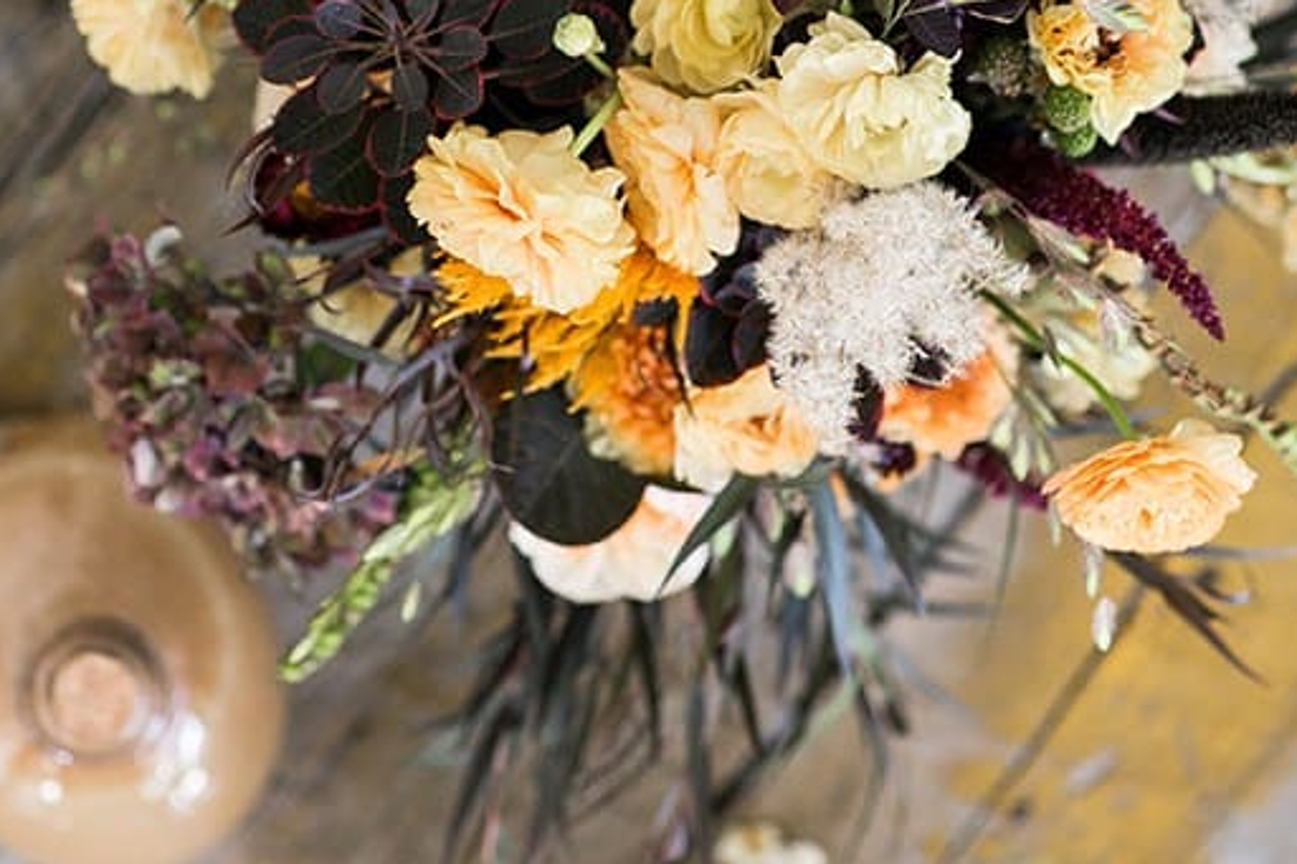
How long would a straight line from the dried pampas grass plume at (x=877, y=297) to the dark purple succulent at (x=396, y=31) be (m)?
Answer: 0.168m
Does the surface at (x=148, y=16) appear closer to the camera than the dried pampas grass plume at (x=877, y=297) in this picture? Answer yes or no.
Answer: no
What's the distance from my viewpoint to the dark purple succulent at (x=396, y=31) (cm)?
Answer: 100.4cm
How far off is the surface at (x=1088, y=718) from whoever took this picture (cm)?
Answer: 147.0cm
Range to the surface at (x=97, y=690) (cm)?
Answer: 134.5cm
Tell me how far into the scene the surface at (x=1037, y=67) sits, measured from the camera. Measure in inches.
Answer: 39.6in
